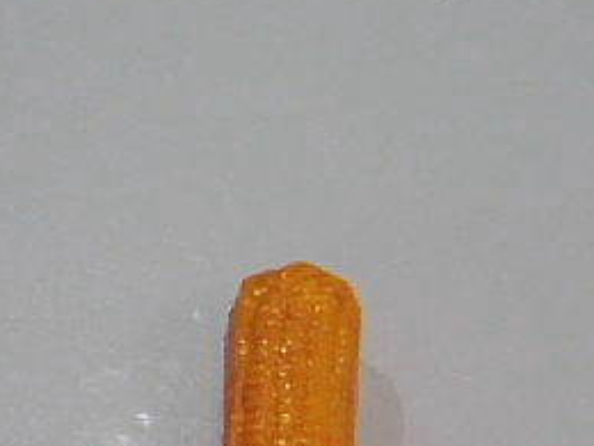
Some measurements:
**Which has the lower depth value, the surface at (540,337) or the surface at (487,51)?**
surface at (540,337)

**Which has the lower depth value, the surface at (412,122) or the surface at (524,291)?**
surface at (524,291)

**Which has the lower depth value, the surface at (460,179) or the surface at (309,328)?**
surface at (309,328)

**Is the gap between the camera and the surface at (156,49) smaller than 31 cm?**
No.

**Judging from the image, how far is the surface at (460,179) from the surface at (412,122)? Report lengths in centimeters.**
3.9

